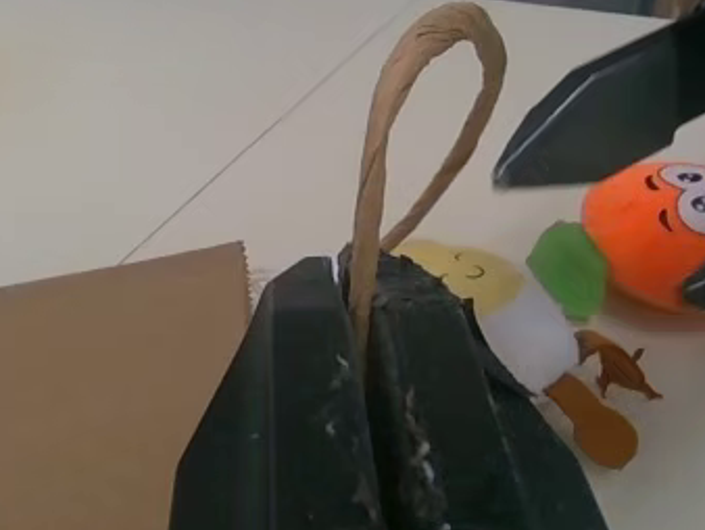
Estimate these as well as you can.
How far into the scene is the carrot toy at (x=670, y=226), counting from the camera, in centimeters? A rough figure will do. 34 cm
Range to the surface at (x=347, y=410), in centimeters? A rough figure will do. 7 cm
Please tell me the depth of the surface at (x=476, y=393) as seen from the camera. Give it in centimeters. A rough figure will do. 7 cm
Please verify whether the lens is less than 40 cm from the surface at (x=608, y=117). Yes
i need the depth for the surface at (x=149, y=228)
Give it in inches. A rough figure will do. 16 in
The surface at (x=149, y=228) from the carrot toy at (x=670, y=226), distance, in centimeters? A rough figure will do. 24 cm
